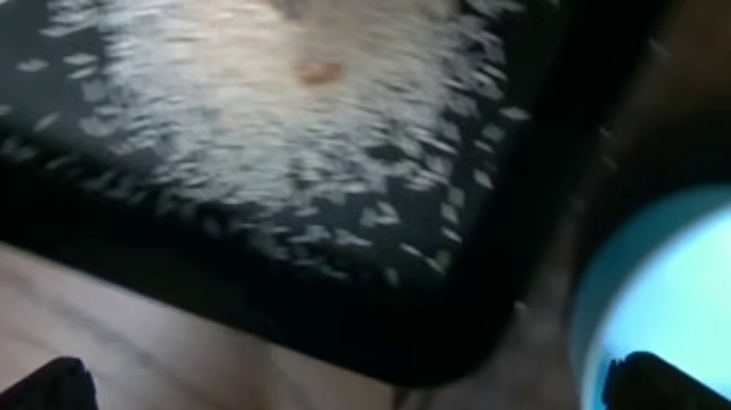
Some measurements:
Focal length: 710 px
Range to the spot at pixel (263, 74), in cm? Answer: Approximately 22.1cm.
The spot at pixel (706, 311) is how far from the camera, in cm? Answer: Approximately 26.2cm.
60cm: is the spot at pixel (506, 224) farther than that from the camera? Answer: No.
